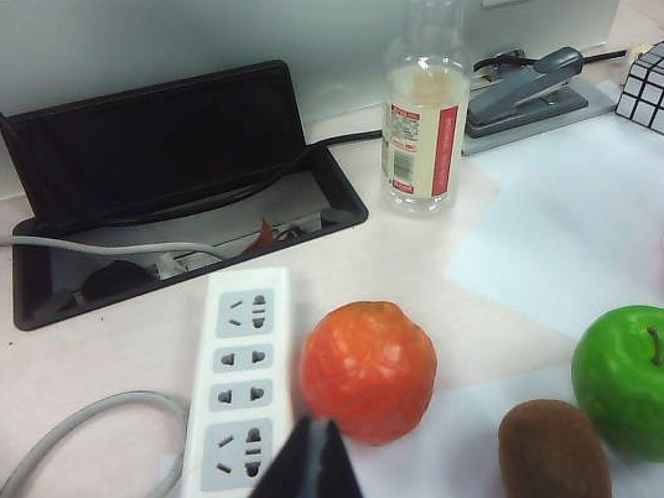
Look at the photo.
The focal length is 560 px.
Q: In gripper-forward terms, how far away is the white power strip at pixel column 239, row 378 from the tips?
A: The remaining forward travel before the fingers are even with the white power strip at pixel column 239, row 378 is 165 millimeters.
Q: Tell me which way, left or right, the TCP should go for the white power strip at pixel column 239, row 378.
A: Relative to my fingers, the white power strip at pixel column 239, row 378 is on my left.
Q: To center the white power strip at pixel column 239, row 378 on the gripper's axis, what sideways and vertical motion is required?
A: In the gripper's frame, pointing the fingers straight at the white power strip at pixel column 239, row 378 calls for a shift of 67 millimeters to the left and 161 millimeters down.
